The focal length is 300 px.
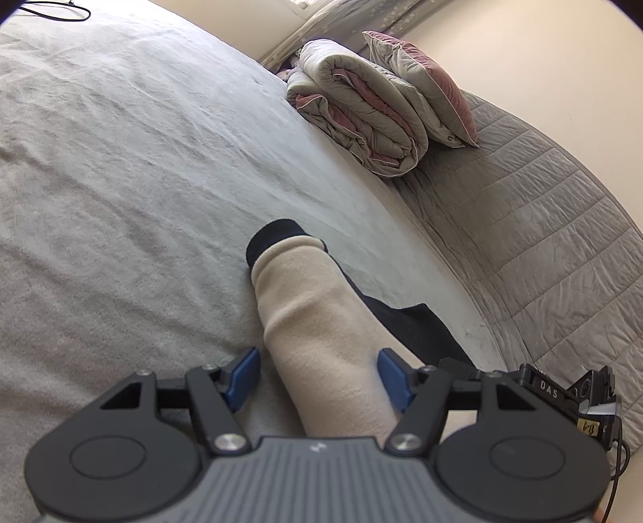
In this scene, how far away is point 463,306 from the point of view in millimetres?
627

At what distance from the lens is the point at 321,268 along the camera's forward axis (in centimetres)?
16.3

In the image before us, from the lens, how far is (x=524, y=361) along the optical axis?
599mm

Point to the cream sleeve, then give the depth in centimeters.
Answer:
(318,322), 14.3 centimeters

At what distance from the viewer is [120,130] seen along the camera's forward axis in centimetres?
17.1

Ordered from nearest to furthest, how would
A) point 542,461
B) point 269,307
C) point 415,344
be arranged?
point 542,461 < point 269,307 < point 415,344

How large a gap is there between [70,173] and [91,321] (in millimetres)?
94

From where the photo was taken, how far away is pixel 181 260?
15.4cm

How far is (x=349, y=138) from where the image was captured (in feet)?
2.812

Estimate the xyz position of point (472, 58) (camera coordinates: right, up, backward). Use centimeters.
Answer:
(87.8, 126.9, -116.3)

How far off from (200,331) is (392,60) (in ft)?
4.030

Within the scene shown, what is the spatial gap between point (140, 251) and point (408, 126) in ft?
3.214

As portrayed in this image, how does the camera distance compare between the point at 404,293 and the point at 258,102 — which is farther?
the point at 258,102

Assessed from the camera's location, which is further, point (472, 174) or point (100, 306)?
point (472, 174)

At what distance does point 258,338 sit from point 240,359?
0.038 metres

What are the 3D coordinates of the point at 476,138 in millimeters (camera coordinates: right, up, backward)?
(614, 559, -942)

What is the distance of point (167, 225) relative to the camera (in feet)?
0.529

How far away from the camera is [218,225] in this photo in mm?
198
